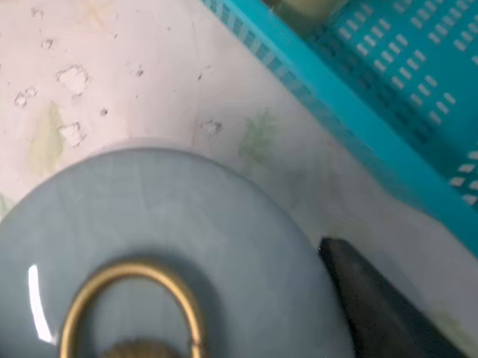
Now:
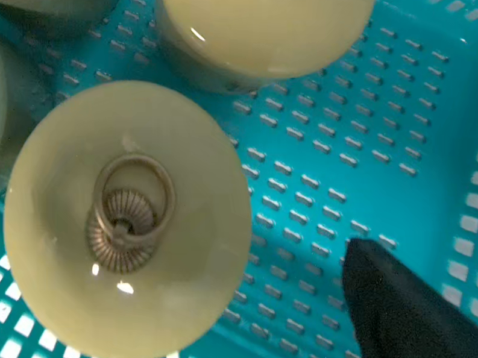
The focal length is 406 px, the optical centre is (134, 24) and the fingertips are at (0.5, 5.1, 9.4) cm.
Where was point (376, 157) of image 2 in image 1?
[455, 47]
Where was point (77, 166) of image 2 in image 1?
out of view
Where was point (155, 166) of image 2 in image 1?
out of view
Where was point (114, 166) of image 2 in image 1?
out of view
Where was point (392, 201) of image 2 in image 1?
[459, 77]
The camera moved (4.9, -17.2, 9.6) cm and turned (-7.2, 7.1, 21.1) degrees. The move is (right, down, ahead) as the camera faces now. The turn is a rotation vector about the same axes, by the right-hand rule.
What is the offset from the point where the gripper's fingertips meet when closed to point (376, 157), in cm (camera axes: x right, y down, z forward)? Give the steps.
In image 1: (455, 47)
Lens distortion: small
With the camera's turn undone = (455, 47) rotated by (7.2, -7.1, -21.1) degrees = (365, -104)
Parallax in y = -104 - 157 = -261 px
Pixels from centre = -104 - 24 = -128 px
Depth = (focal length · move down - pixels from centre · move ahead) / parallax = (406 · (-17.2) - (-128) · 9.6) / (-261) = (-6983.2 - (-1228.8)) / (-261) = -5754.4 / (-261) = 22.0 cm
Right of the camera ≈ 13.1 cm
Down from the camera ≈ 6.7 cm
Offset = (right, down, depth) - fingertips = (13.1, 6.7, 22.0) - (0.5, 5.1, 9.4) = (12.6, 1.6, 12.6) cm
Between the fingers? no
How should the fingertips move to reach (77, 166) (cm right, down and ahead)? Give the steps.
In image 1: out of view, so can't triangulate
Depth ≈ 12.8 cm
Right of the camera ≈ -1.8 cm
Down from the camera ≈ 4.2 cm
Offset = (right, down, depth) - fingertips = (-1.8, 4.2, 12.8) - (0.5, 5.1, 9.4) = (-2.3, -0.9, 3.4) cm
Between the fingers? no
